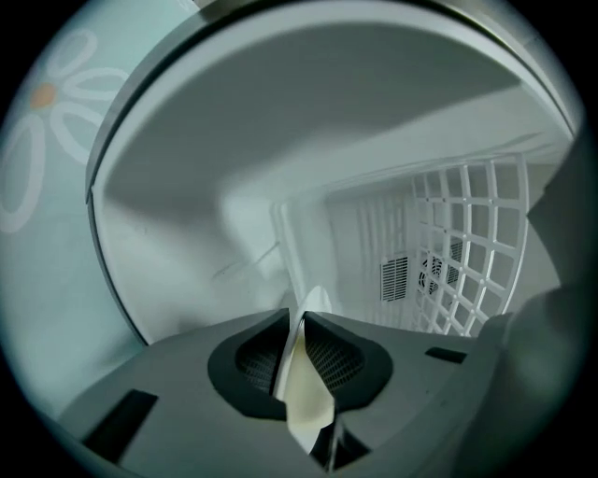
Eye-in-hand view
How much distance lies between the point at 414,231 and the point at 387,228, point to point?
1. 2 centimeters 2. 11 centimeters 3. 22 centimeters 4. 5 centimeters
4. 5 centimeters
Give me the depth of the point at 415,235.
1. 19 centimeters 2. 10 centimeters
1. 19 centimeters
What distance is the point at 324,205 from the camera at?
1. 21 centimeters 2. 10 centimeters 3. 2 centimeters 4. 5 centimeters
1. 21 centimeters
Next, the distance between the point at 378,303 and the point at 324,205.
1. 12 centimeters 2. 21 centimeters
2. 21 centimeters
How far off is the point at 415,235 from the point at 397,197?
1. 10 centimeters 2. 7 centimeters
2. 7 centimeters
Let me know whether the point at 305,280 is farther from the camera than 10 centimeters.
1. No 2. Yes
2. Yes
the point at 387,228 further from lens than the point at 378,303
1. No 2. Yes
1. No
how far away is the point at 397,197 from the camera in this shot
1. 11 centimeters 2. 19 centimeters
2. 19 centimeters
